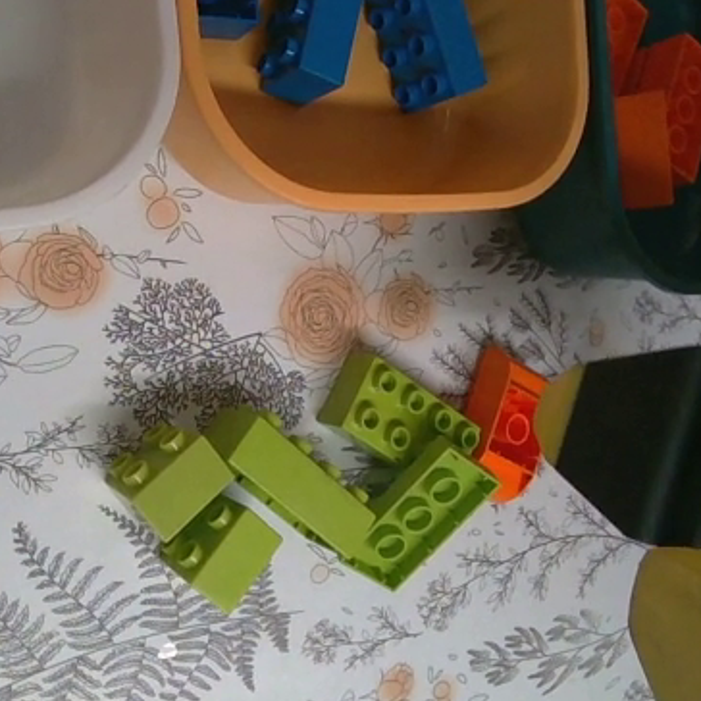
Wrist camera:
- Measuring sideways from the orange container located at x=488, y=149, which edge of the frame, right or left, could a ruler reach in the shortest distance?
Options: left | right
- right
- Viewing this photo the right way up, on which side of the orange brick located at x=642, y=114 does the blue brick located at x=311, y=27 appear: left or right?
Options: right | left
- left
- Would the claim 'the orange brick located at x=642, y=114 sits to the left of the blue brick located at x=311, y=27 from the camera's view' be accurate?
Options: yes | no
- no
